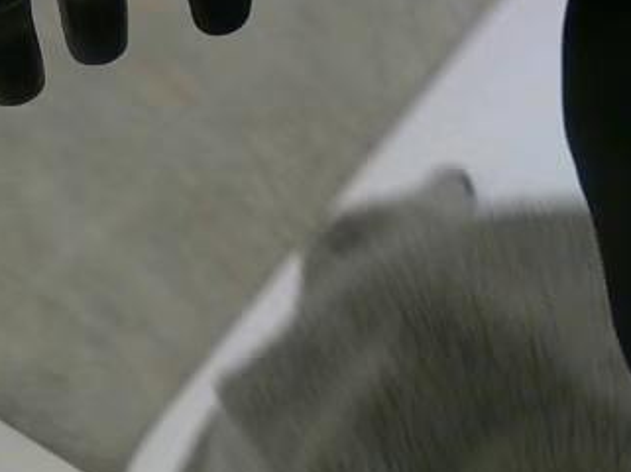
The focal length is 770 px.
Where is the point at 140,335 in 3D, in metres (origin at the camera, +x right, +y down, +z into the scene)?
(-0.129, 0.073, 0.555)

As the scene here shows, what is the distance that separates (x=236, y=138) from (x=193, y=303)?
0.123 metres

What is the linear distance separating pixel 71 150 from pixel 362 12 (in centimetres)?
22.5

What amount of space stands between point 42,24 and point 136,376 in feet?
0.822

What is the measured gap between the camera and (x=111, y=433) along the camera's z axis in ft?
1.833

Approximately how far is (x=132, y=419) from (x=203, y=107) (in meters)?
0.235

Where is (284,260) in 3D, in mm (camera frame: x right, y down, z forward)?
(-24, 19, 580)

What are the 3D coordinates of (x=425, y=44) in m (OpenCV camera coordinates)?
(0.078, -0.137, 0.589)

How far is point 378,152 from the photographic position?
58.2 centimetres

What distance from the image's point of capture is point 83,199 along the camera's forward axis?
20.76 inches

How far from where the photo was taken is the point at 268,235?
0.574 meters

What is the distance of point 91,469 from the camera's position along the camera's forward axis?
21.83 inches

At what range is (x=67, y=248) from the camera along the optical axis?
0.529 metres

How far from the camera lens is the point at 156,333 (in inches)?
22.00

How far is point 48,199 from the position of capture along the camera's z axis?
519mm

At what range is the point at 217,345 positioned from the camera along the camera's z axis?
1.884 feet

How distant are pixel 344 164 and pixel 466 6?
0.143 m
